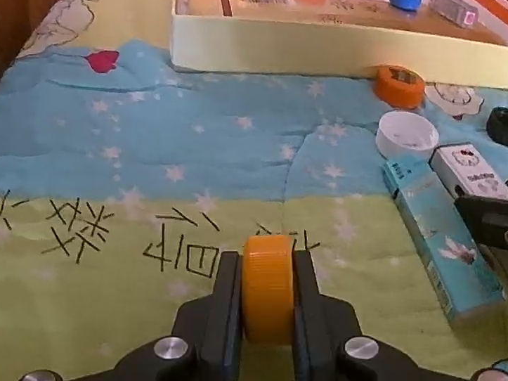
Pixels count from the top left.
Query: What horizontal direction, left or right, takes the orange bottle cap located at column 266, row 285 to the light blue box located at column 442, row 239 in this picture?
A) right B) left
Result: A
Query: Which is it for the orange bottle cap located at column 266, row 285 to reach the light blue box located at column 442, row 239: farther from the camera, or closer to it?
A) closer B) farther
Result: B
